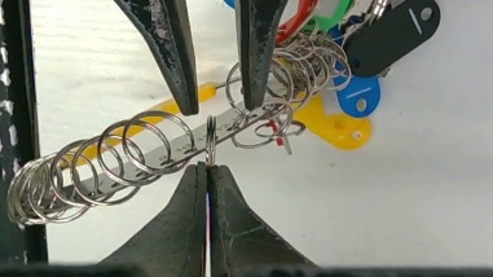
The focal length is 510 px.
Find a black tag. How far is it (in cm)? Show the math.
Position in the image: (410, 23)
Endpoints: (350, 65), (437, 4)
Apparent span = sqrt((437 - 350)^2 + (65 - 4)^2) = 106 px
Real span: about 4.6 cm
Distance from the camera = focal length * real span / apparent span = 510 * 4.6 / 106 = 22.1 cm
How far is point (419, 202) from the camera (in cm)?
26.3
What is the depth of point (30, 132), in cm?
28.2
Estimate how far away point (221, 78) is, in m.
0.25
